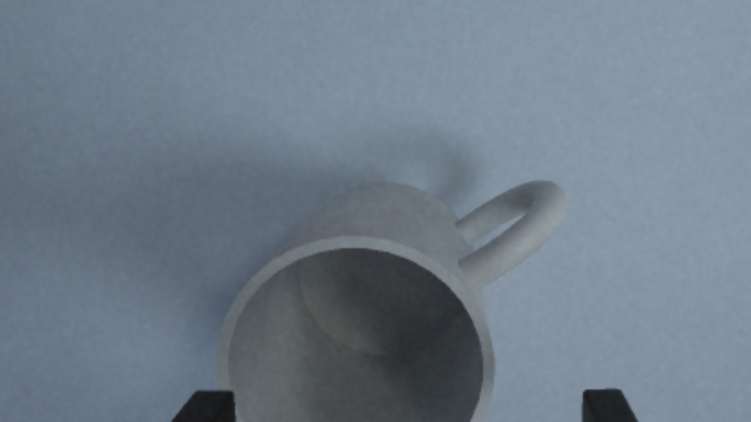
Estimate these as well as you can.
the mug left/right of gripper: left
the surface at [645, 160] side relative to gripper (left/right): right
EE-frame vertical error the surface at [645, 160] (m; count up as positive): 0.048
forward gap from the gripper tips along the gripper's axis to the mug (m): 0.090
